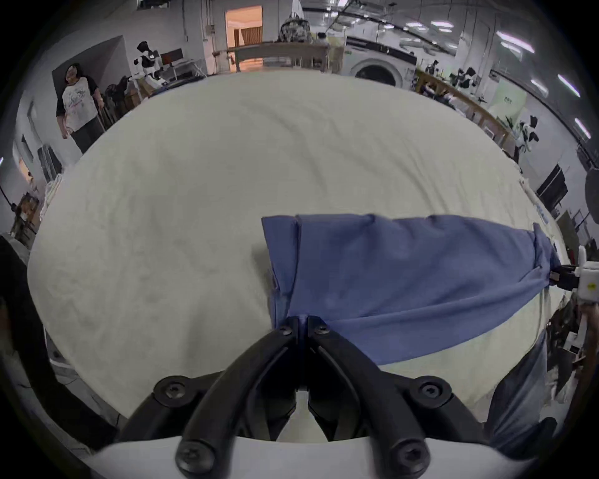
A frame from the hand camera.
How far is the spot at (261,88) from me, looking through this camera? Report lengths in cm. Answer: 37 centimeters
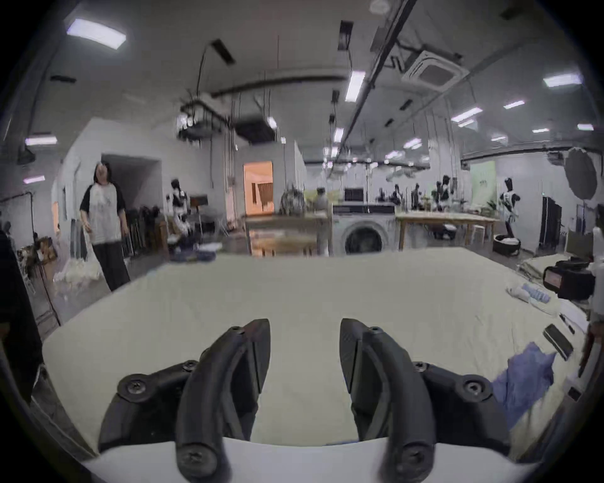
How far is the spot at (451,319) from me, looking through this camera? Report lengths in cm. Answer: 37 centimeters
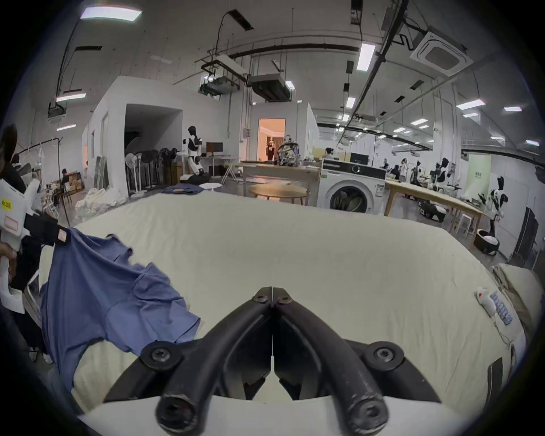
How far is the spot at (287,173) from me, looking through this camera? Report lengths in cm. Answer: 151 centimeters
